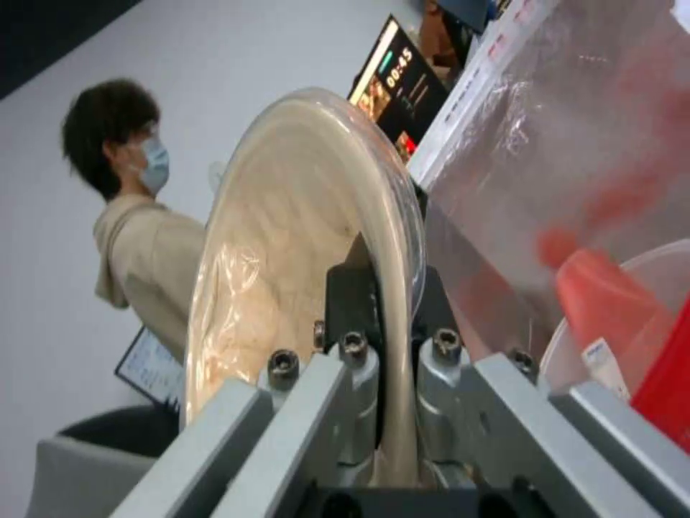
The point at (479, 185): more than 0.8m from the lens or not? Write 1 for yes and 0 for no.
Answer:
0
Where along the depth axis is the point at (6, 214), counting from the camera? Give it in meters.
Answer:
2.415
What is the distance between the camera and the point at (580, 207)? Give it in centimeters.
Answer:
37.2
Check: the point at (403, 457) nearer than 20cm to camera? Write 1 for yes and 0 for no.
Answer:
1
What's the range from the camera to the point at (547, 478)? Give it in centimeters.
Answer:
6.7
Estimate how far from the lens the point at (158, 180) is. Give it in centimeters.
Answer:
104.7
